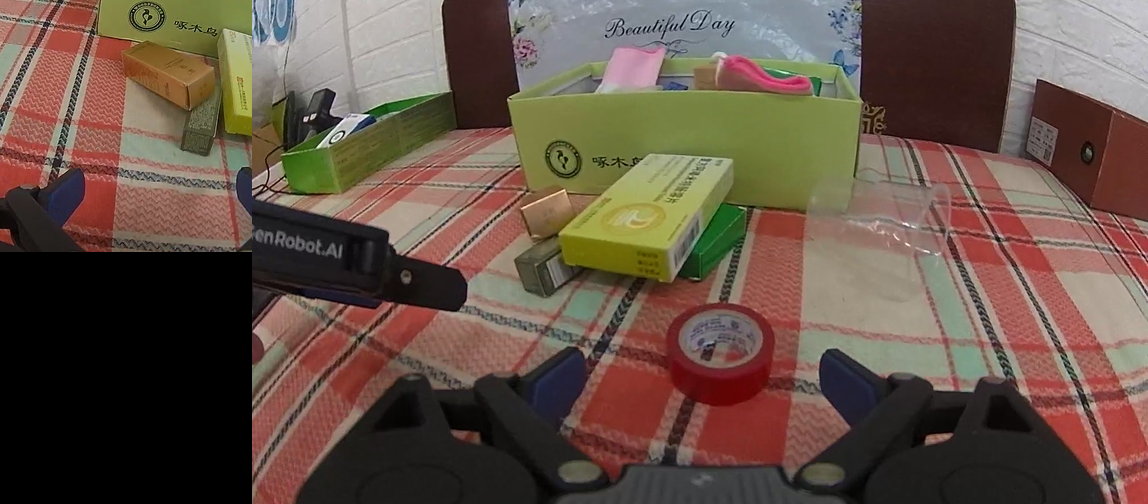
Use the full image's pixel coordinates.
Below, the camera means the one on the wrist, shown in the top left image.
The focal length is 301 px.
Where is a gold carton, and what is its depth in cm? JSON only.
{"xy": [169, 74], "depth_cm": 23.1}
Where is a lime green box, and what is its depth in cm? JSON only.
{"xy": [205, 19], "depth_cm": 29.3}
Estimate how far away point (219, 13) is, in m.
0.29
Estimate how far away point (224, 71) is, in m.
0.26
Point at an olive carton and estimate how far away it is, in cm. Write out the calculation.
Pixel: (201, 124)
Edge pixels: (189, 111), (217, 118)
Size in pixels = sqrt((217 - 189)**2 + (118 - 111)**2) = 29 px
True size ~ 2.2 cm
Depth = focal length * true size / size in pixels = 301 * 2.2 / 29 = 22.8 cm
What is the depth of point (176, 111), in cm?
25.6
